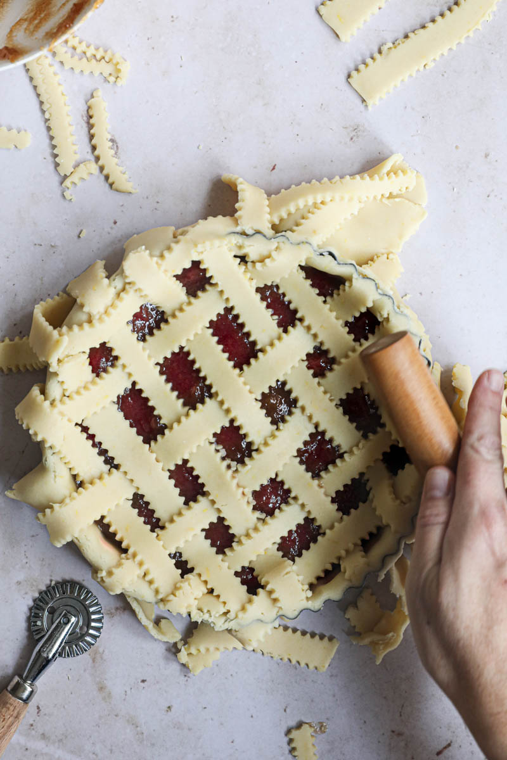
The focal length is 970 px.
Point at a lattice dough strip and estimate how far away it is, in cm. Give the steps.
Position in the image: (340, 190)
Endpoints: (269, 204), (414, 177)
Span in pixels = √((414 − 269)² + (204 − 177)²) = 147 px
True span ≈ 9.3 cm
Distance = focal length × true span ÷ span in pixels = 970 × 9.3 ÷ 147 = 61.4 cm
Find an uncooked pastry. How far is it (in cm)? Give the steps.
Position in the image: (244, 399)
Endpoints: (180, 657), (279, 194)
Span in pixels = √((279 − 180)² + (657 − 194)²) = 473 px
True span ≈ 29.0 cm
Distance = focal length × true span ÷ span in pixels = 970 × 29.0 ÷ 473 = 59.5 cm
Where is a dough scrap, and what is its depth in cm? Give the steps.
Position in the image: (54, 113)
Endpoints: (38, 56), (71, 171)
Span in pixels = √((71 − 38)² + (171 − 56)²) = 120 px
True span ≈ 7.8 cm
Distance = focal length × true span ÷ span in pixels = 970 × 7.8 ÷ 120 = 63.0 cm
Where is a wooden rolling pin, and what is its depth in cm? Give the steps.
Position in the image: (414, 400)
Endpoints: (381, 338), (452, 468)
Span in pixels = √((452 − 381)² + (468 − 338)²) = 148 px
True span ≈ 8.3 cm
Distance = focal length × true span ÷ span in pixels = 970 × 8.3 ÷ 148 = 54.4 cm
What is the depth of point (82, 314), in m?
0.58
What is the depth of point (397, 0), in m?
0.65
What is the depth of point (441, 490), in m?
0.55
